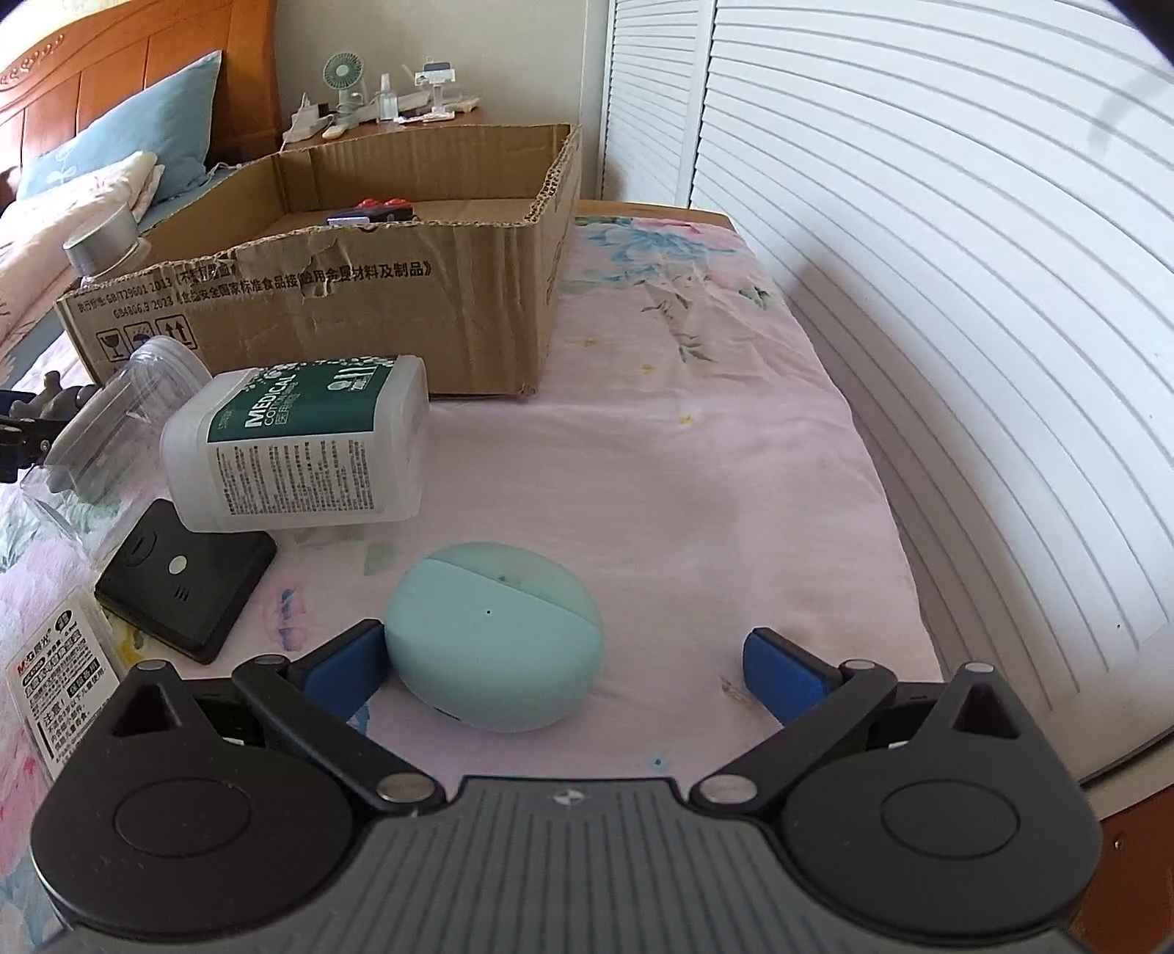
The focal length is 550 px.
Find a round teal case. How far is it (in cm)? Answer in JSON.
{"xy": [500, 646], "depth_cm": 11.2}
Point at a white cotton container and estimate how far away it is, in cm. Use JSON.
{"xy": [309, 440], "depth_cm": 14.4}
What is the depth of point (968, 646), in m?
0.290
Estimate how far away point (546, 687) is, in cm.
11.2
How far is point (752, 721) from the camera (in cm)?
13.5
